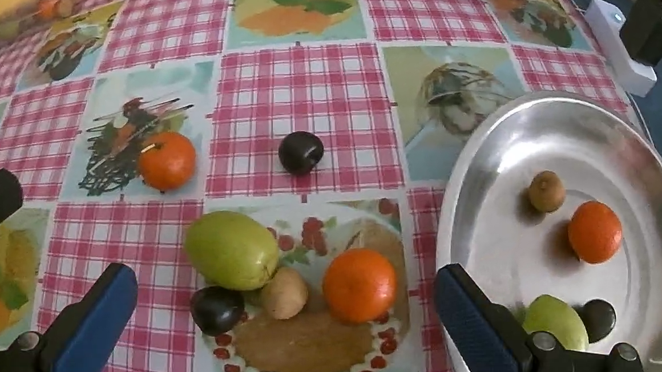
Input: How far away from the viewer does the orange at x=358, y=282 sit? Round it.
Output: 15 centimeters
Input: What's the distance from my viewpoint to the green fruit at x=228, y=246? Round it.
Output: 16 centimeters
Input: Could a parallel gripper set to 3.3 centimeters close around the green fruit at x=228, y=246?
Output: no
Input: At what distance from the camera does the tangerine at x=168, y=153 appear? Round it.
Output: 20 centimeters
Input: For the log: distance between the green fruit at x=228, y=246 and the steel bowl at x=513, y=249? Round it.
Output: 17 centimeters
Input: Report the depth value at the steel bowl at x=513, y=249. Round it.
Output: 17 centimeters
